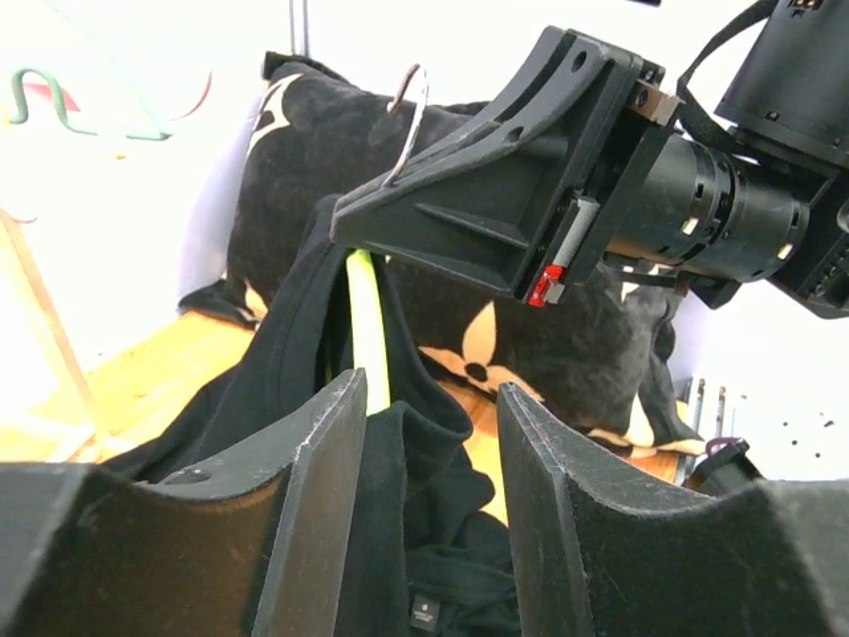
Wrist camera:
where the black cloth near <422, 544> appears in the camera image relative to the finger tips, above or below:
Below.
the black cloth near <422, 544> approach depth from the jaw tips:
1.0 in.
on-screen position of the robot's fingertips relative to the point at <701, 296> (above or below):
Below.
